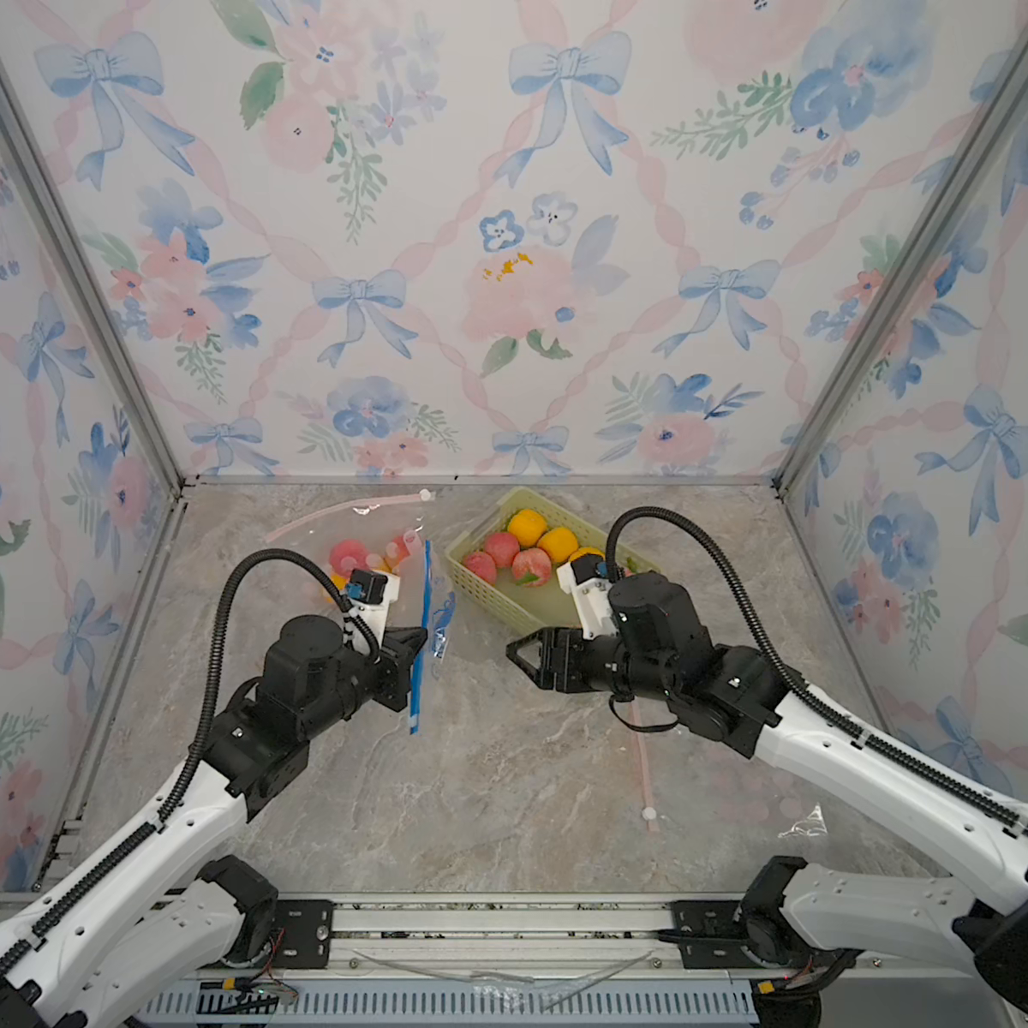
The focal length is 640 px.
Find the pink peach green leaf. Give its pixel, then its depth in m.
(527, 564), 1.029 m
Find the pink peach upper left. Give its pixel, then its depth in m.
(502, 546), 1.049 m
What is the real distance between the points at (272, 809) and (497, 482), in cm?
69.2
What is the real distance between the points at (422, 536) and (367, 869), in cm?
47.3
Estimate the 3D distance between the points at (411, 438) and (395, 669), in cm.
63.6
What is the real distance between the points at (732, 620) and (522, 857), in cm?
50.9
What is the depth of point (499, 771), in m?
0.88
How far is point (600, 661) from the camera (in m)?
0.64
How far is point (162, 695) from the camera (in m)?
0.95
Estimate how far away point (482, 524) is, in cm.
105.9
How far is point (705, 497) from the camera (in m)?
1.21
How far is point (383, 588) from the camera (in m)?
0.65
